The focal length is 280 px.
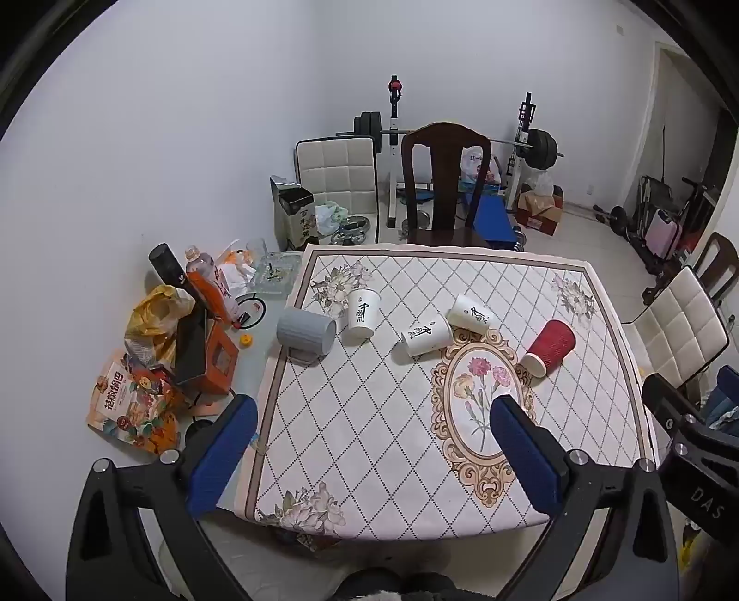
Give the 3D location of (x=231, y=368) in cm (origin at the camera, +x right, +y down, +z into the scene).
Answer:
(-31.1, 12.2, 56.7)

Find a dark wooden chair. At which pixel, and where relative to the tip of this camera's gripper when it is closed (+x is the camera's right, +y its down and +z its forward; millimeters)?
(444,185), offset (345, -641, 1087)

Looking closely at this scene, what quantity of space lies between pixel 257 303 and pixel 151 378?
339 mm

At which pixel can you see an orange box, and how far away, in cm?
(217, 360), 51.3 cm

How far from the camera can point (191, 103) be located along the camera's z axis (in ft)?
1.583

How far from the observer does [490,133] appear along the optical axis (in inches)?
73.72

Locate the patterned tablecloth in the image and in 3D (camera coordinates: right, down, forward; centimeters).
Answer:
(370, 416), at (-0.2, 19.2, 50.6)

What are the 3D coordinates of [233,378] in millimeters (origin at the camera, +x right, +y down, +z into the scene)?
(-307, 146, 568)

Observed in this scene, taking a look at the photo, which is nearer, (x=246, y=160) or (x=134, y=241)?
(x=134, y=241)

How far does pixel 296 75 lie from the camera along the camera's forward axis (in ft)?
3.458

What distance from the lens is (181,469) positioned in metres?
0.063

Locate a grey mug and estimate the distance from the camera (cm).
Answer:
(306, 332), 54.3 cm

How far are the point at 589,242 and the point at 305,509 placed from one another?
110.87 inches

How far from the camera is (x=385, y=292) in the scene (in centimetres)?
69.2

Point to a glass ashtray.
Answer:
(275, 272)

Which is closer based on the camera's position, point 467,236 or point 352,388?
point 352,388

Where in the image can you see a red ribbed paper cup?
(550,346)

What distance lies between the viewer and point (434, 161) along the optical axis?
1.143m

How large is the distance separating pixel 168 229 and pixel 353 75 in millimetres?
1921

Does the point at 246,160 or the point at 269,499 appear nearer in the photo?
the point at 269,499

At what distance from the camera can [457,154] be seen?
1.113 m

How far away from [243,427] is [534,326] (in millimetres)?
676

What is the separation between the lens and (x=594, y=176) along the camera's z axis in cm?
195.3
